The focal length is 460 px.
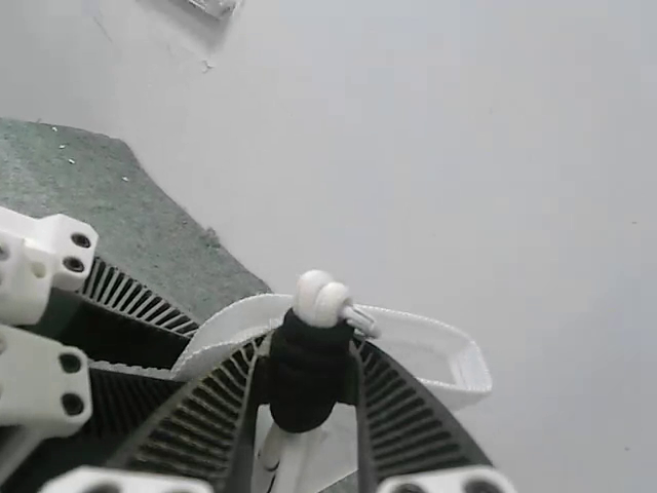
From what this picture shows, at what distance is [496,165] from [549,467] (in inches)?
11.81

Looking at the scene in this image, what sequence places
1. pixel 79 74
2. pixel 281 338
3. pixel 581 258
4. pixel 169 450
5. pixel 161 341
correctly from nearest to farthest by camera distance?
pixel 169 450
pixel 281 338
pixel 161 341
pixel 581 258
pixel 79 74

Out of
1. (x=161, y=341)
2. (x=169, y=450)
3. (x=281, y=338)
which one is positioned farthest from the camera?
(x=161, y=341)

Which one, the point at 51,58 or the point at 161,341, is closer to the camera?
the point at 161,341

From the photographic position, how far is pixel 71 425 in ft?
0.35

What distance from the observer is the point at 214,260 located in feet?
1.89

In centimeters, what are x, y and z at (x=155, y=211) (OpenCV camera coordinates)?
(-23.4, -4.6, 59.7)

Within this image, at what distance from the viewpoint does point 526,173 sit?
449 mm

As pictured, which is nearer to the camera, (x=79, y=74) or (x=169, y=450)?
(x=169, y=450)

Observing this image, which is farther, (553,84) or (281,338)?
(553,84)

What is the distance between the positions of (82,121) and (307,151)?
1.352 feet

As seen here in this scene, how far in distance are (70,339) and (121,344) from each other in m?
0.02

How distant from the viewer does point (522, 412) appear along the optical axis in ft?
1.52

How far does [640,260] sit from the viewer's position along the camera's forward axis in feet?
1.31

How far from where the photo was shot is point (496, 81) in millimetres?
458

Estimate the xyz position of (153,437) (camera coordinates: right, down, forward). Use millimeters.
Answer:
(-34, 35, 85)

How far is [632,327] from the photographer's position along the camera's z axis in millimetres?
408

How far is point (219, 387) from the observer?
0.10m

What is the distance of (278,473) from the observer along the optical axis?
137mm

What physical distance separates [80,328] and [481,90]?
431 mm

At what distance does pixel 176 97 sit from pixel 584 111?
508 millimetres

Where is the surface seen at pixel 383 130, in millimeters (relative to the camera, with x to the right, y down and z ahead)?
(51, -129, 514)

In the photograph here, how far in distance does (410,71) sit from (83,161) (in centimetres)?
42.9
